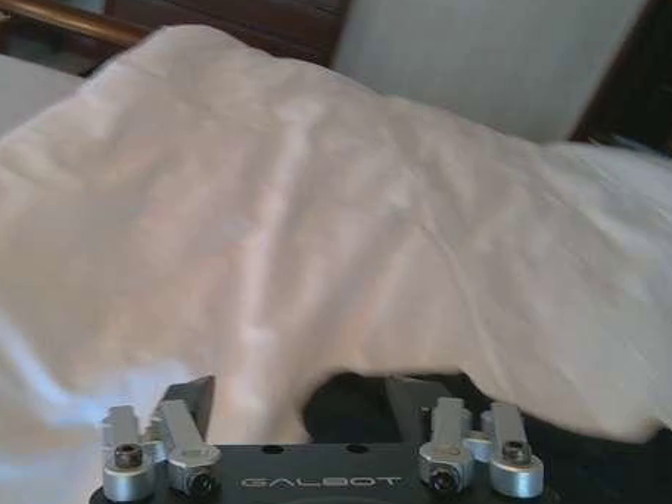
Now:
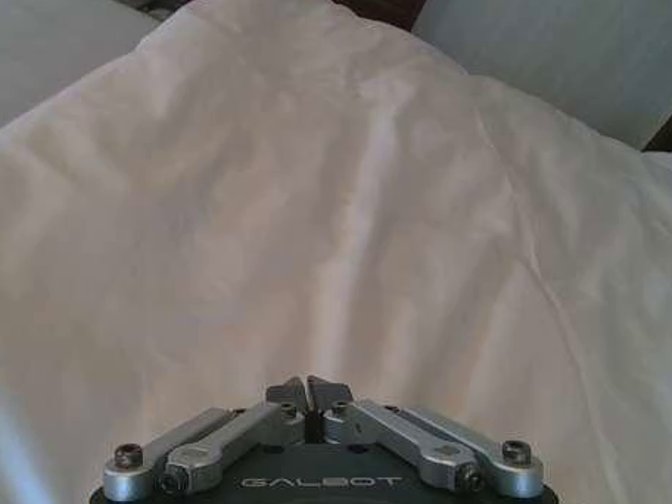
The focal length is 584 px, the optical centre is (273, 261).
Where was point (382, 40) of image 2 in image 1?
[295, 74]
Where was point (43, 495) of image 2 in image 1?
[42, 374]
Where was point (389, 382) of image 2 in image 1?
[305, 309]
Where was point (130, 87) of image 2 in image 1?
[73, 121]
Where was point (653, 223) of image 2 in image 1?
[543, 194]
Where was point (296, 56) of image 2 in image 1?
[218, 92]
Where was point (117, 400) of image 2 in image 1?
[89, 322]
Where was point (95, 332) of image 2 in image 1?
[67, 281]
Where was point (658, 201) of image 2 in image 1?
[550, 179]
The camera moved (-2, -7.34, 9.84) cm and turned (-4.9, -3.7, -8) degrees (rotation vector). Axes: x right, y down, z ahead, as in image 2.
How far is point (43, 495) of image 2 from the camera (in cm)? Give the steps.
Match in image 1: (42, 374)
Lens distortion: small
Corrected for the turn = (42, 374) rotated by (4.9, 3.7, 8) degrees = (77, 292)
Parallax in y = 292 - 495 = -203 px
Pixels from centre = 292 - 261 = 31 px
Depth = (focal length * move down - pixels from centre * move ahead) / parallax = (584 * (-7.34) - 31 * 9.84) / (-203) = (-4286.56 - 305.04) / (-203) = -4591.6 / (-203) = 22.6 cm
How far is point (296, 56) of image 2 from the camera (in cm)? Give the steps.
Match in image 1: (218, 92)
Lens distortion: small
Corrected for the turn = (218, 92) rotated by (4.9, 3.7, 8) degrees = (283, 33)
Parallax in y = 33 - 56 = -23 px
Pixels from centre = 33 - 261 = -228 px
Depth = (focal length * move down - pixels from centre * move ahead) / parallax = (584 * (-7.34) - (-228) * 9.84) / (-23) = (-4286.56 - (-2243.52)) / (-23) = -2043.04 / (-23) = 88.8 cm
